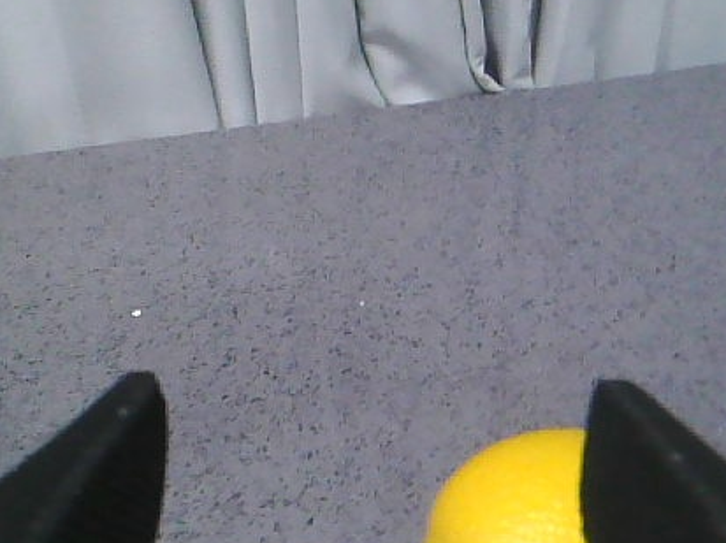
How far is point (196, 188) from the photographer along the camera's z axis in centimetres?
54.3

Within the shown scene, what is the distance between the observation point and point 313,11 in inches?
21.55

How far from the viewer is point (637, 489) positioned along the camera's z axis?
0.100 meters

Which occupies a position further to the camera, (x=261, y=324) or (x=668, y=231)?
(x=668, y=231)

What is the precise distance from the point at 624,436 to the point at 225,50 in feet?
1.676

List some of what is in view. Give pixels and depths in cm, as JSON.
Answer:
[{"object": "grey table", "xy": [347, 280], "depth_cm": 47.4}]

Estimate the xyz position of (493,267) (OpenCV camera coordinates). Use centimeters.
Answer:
(7.2, -0.2, 48.0)

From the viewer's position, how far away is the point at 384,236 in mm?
503

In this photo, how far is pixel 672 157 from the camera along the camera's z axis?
1.846 ft

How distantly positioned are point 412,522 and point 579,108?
360mm

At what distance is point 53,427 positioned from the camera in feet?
1.314

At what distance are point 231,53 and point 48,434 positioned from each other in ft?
0.927

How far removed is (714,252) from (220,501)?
300mm

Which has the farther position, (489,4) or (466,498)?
(489,4)

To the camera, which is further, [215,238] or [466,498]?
[215,238]

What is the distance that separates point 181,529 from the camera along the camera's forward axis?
35.9 cm

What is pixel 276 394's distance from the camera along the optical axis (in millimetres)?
412

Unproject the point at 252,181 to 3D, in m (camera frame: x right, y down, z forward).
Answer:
(-0.070, -0.057, 0.547)
